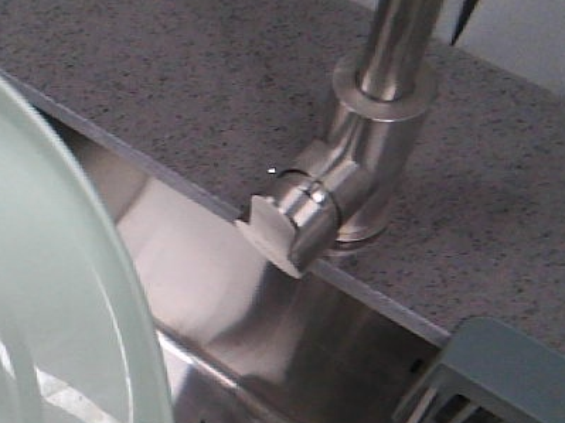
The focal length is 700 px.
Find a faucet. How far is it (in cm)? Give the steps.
Location: (324, 204)
Endpoints: (281, 269), (431, 32)
Apparent size = √((431 − 281)² + (269 − 32)²) = 280 px
True size ≈ 11.1 cm
Distance = focal length × true size / apparent size = 700 × 11.1 / 280 = 27.8 cm
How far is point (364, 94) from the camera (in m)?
0.296
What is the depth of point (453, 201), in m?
0.382
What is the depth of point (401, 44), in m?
0.274
